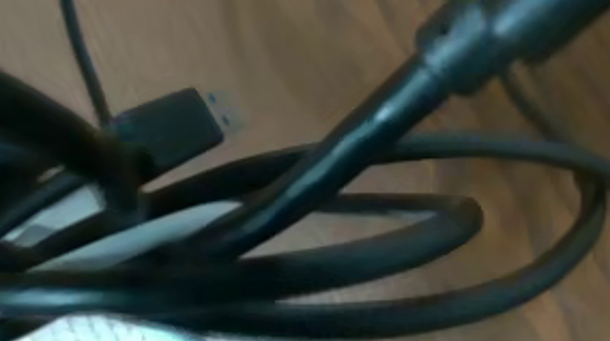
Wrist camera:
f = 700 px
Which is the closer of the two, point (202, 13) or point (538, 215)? point (538, 215)
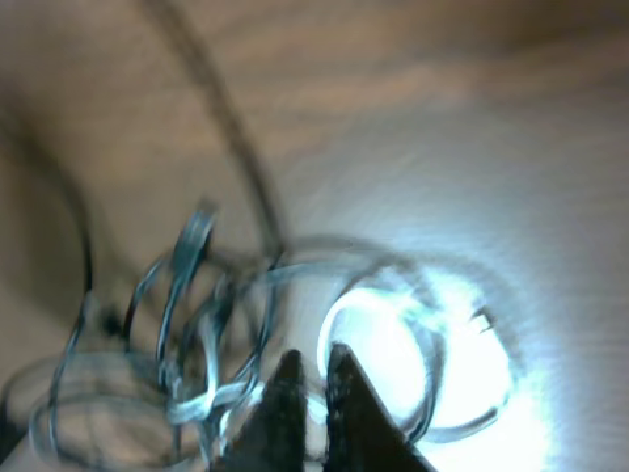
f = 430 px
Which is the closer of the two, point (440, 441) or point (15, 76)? point (440, 441)
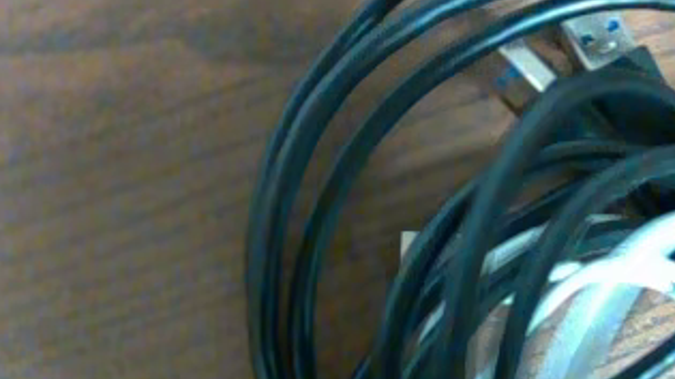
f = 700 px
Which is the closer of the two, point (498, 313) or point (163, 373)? point (498, 313)
